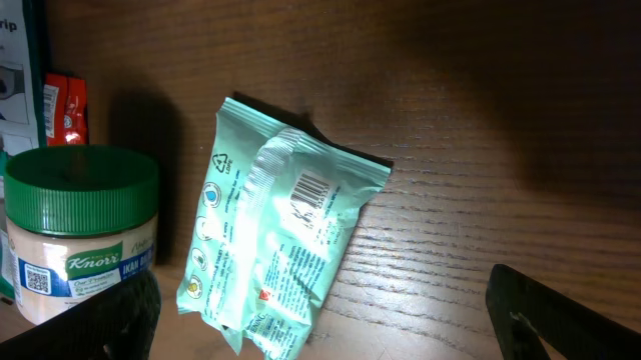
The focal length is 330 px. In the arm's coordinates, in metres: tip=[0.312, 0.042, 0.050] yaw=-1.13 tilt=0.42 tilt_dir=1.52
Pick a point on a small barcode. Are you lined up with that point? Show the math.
Small barcode: at (310, 191)
Going straight down, the gripper lands at: (367, 224)
Offset right in the image ≈ -0.021 m
Offset up in the image ≈ 0.018 m
Image right, in the arm's axes = (cos(yaw), sin(yaw)) = (cos(-1.13), sin(-1.13)) = (0.427, -0.904)
Image up, in the arm's axes = (-sin(yaw), cos(yaw)) = (0.904, 0.427)
Move = offset right × image right + offset up × image up = -0.021 × (0.427, -0.904) + 0.018 × (0.904, 0.427) = (0.007, 0.027) m
Goal = tip + move = (0.312, 0.042) + (0.007, 0.027) = (0.319, 0.069) m
Distance to move = √(0.007² + 0.027²) = 0.028 m
Lined up (within 0.02 m)? 0.028 ≥ 0.02, so no
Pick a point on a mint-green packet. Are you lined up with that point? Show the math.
Mint-green packet: at (287, 189)
Going straight down, the gripper lands at: (367, 224)
Offset right in the image ≈ -0.031 m
Offset up in the image ≈ 0.018 m
Image right, in the arm's axes = (cos(yaw), sin(yaw)) = (cos(-1.13), sin(-1.13)) = (0.427, -0.904)
Image up, in the arm's axes = (-sin(yaw), cos(yaw)) = (0.904, 0.427)
Move = offset right × image right + offset up × image up = -0.031 × (0.427, -0.904) + 0.018 × (0.904, 0.427) = (0.003, 0.036) m
Goal = tip + move = (0.312, 0.042) + (0.003, 0.036) = (0.315, 0.078) m
Distance to move = √(0.003² + 0.036²) = 0.036 m
Lined up (within 0.02 m)? 0.036 ≥ 0.02, so no
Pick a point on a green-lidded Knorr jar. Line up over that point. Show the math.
Green-lidded Knorr jar: at (81, 189)
Going straight down, the gripper lands at: (367, 224)
Offset right in the image ≈ -0.119 m
Offset up in the image ≈ 0.017 m
Image right, in the arm's axes = (cos(yaw), sin(yaw)) = (cos(-1.13), sin(-1.13)) = (0.427, -0.904)
Image up, in the arm's axes = (-sin(yaw), cos(yaw)) = (0.904, 0.427)
Move = offset right × image right + offset up × image up = -0.119 × (0.427, -0.904) + 0.017 × (0.904, 0.427) = (-0.035, 0.115) m
Goal = tip + move = (0.312, 0.042) + (-0.035, 0.115) = (0.277, 0.157) m
Distance to move = √((-0.035)² + 0.115²) = 0.120 m
Lined up before moving (within 0.02 m)? 0.120 ≥ 0.02, so no
